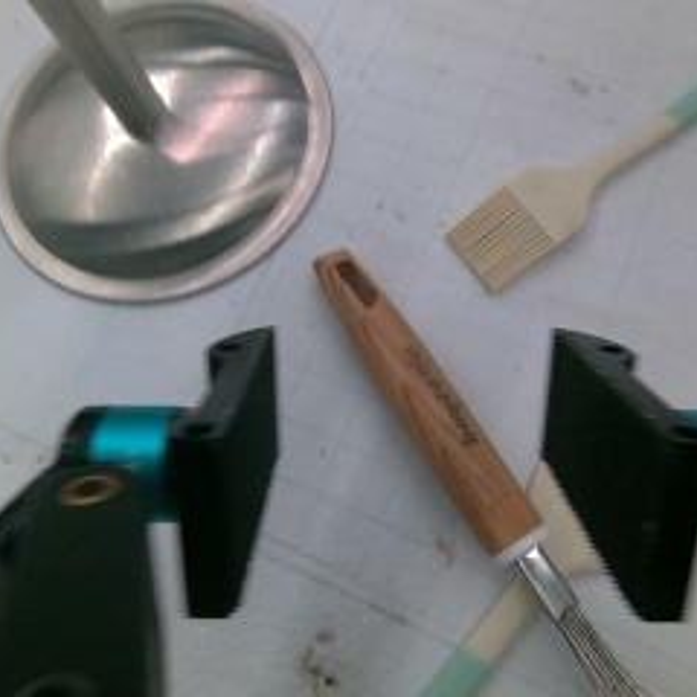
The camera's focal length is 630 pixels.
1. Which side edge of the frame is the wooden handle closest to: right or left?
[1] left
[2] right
[2]
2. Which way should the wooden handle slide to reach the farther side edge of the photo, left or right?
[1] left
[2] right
[1]
